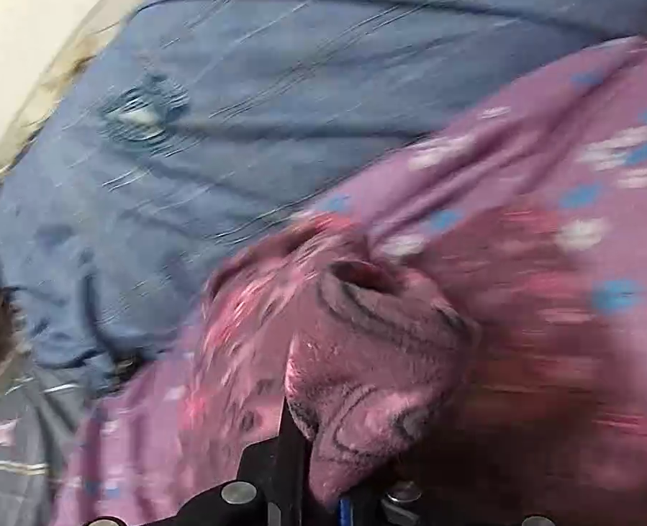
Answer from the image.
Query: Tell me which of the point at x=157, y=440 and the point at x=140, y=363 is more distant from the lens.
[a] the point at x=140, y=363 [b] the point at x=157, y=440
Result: [a] the point at x=140, y=363
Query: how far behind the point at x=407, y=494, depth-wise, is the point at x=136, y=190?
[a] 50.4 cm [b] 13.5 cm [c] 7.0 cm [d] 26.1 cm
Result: [a] 50.4 cm
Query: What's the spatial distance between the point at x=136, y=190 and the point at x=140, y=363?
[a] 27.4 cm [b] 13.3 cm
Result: [a] 27.4 cm
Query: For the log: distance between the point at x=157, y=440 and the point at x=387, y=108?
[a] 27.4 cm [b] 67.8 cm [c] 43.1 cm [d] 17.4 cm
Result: [c] 43.1 cm
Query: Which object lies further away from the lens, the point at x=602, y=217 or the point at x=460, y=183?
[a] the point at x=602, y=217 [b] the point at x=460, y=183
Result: [b] the point at x=460, y=183
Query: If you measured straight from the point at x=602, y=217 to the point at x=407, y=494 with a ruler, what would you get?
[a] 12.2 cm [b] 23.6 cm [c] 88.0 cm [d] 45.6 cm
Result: [b] 23.6 cm
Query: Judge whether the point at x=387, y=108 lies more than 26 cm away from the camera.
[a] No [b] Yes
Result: [b] Yes
